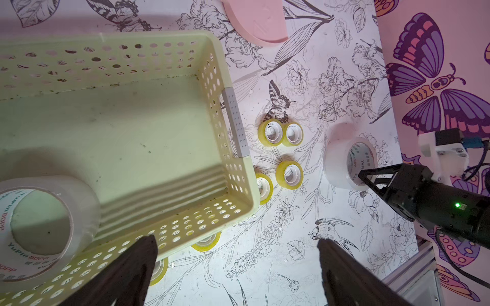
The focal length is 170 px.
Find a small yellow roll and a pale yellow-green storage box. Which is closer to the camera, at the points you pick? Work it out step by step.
Small yellow roll: pixel (290, 175), depth ≈ 32.6 cm
Pale yellow-green storage box: pixel (111, 115), depth ≈ 22.9 cm
Compare the depths: 22.9 < 32.6
Closer: pale yellow-green storage box
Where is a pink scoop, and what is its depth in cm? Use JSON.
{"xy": [256, 17], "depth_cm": 31.4}
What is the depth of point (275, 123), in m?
0.30
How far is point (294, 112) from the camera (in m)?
0.34
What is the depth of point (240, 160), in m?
0.21
